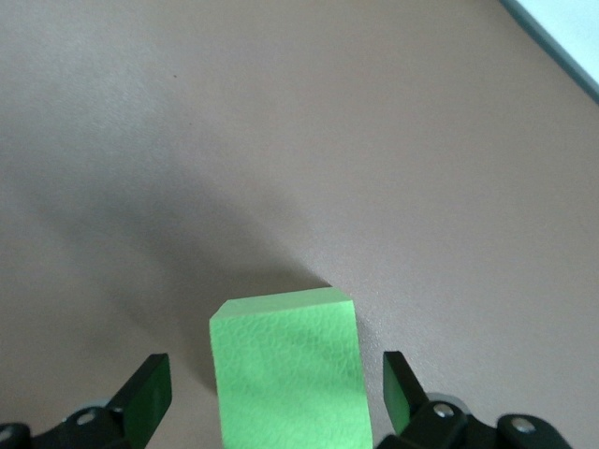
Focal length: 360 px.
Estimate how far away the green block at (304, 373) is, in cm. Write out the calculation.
Actual span ≈ 5.7 cm
Edge pixels: (218, 384), (361, 366)
Apparent span = √((361 - 218)² + (384 - 366)²) = 144 px
Depth = focal length · actual span / apparent span = 360 · 5.7 / 144 = 14.2 cm
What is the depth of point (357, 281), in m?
0.207
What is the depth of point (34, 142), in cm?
19.6
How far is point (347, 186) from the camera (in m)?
0.211
